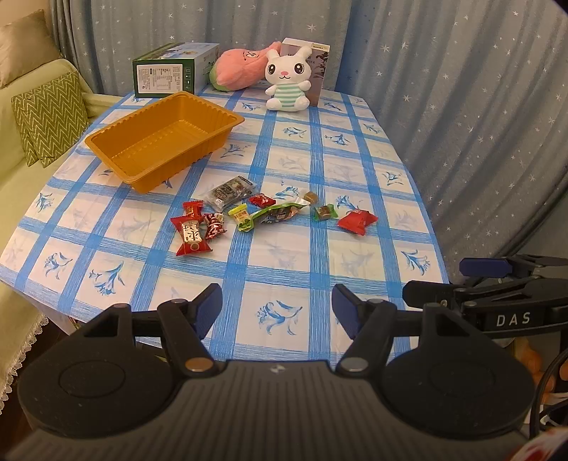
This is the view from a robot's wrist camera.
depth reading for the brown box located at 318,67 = 65 cm
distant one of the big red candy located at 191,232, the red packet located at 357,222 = the red packet
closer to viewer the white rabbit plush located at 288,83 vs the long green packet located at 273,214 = the long green packet
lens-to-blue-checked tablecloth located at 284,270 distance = 37 cm
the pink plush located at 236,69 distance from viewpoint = 66 cm
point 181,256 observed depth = 36 cm
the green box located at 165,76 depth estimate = 62 cm
